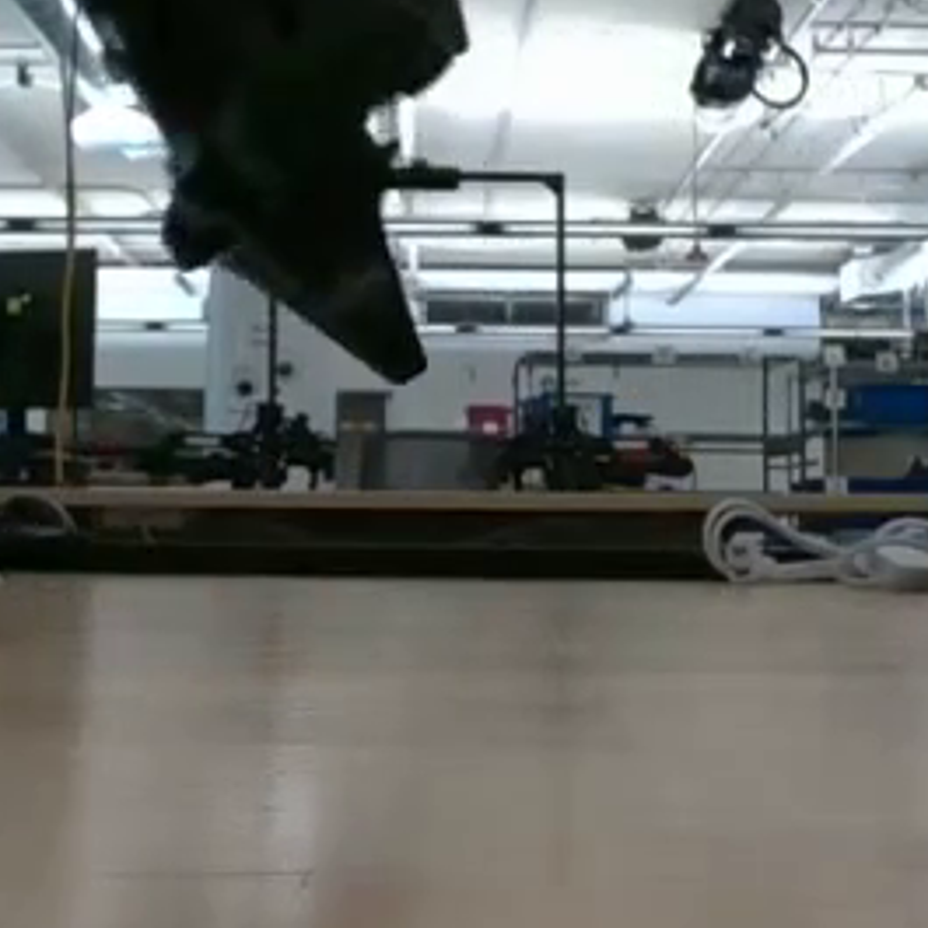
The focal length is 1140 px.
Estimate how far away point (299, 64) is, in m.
0.290
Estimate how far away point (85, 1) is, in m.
0.364
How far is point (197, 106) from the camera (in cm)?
35.5
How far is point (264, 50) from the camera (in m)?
0.291
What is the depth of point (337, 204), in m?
0.374
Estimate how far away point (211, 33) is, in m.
0.350
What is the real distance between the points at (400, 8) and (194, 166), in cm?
9.9
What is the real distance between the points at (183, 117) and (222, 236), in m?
0.107
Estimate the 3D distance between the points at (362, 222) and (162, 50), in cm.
8.1
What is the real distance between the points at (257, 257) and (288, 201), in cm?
3.1
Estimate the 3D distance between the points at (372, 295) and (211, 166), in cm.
7.2
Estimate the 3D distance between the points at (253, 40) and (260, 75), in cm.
7.3
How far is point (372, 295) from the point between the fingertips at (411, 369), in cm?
3.1
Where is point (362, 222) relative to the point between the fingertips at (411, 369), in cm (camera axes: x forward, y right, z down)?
-2.0, -1.6, -4.8
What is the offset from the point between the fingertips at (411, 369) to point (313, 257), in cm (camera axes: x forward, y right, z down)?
-2.9, -3.1, -3.5
